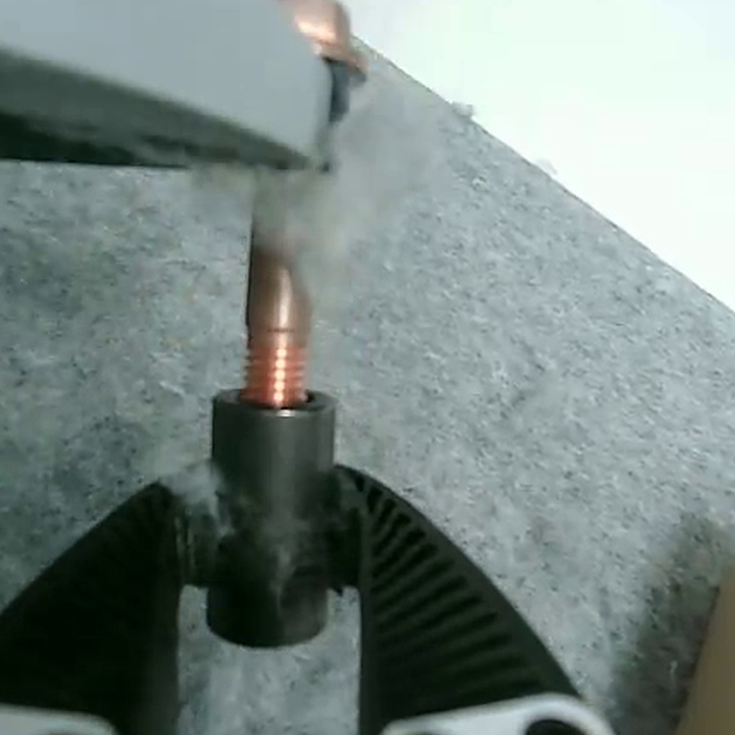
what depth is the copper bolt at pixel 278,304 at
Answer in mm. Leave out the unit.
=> 113
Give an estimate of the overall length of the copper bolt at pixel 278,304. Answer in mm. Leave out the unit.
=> 23
